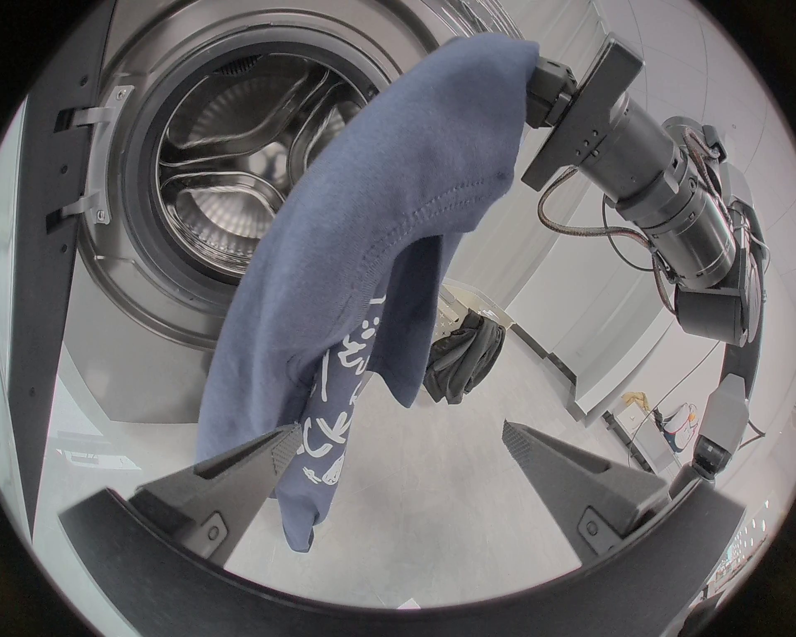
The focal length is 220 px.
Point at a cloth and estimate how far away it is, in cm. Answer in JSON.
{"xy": [462, 357], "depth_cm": 64.0}
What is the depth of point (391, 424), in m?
0.610
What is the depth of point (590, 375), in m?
1.485
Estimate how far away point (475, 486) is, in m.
0.540
